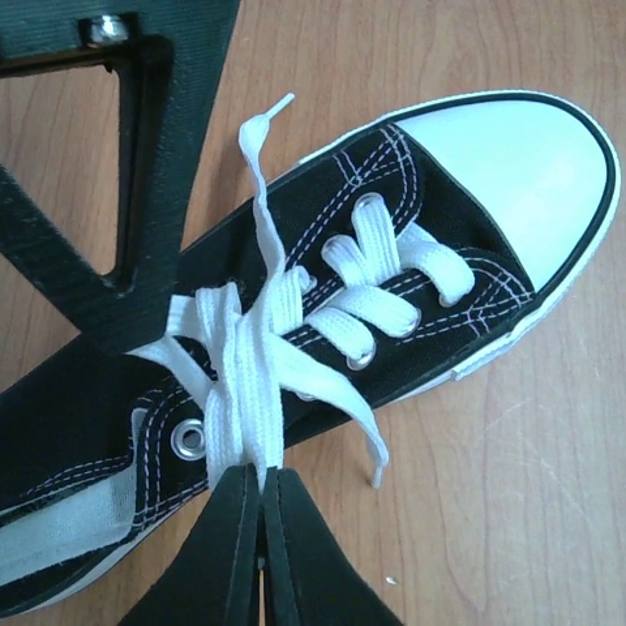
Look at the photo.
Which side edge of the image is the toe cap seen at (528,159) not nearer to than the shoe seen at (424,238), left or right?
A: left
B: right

A

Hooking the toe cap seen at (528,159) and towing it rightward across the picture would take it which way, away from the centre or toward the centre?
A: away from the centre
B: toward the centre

A

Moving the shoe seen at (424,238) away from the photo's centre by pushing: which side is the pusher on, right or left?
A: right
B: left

B

